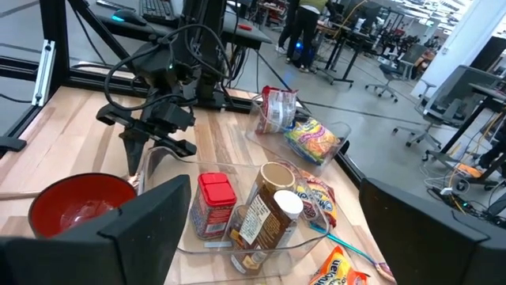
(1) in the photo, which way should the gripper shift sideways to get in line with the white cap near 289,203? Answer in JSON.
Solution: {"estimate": "right"}
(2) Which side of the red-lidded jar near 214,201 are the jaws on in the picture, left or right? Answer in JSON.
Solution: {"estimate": "right"}
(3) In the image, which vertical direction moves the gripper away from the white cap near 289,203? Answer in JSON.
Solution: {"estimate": "up"}
